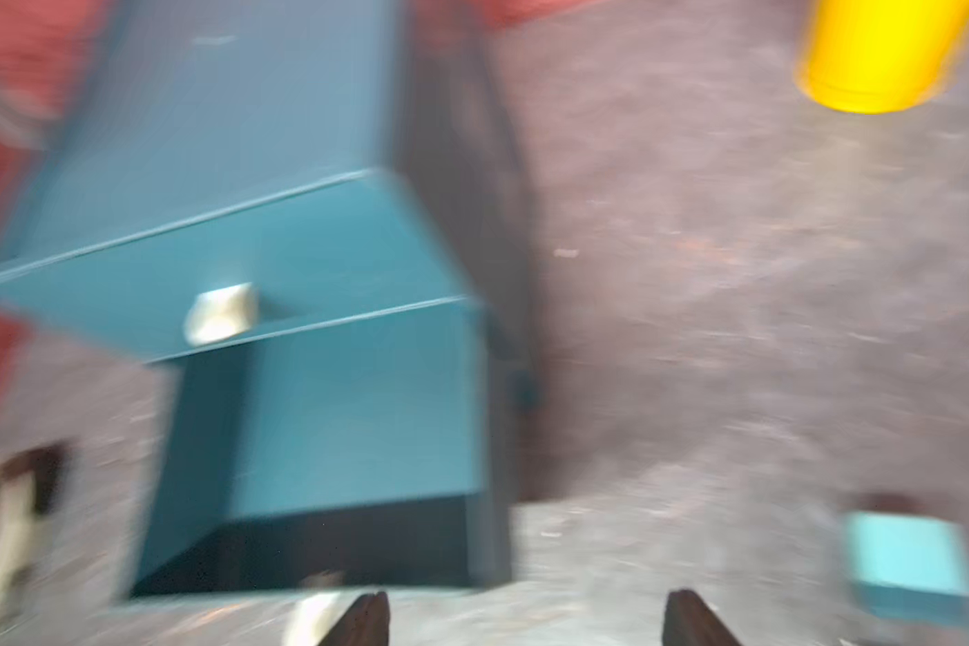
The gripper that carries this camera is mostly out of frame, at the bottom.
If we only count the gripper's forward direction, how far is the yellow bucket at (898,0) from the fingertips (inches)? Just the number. 11.1
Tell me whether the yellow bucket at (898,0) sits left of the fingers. Nope
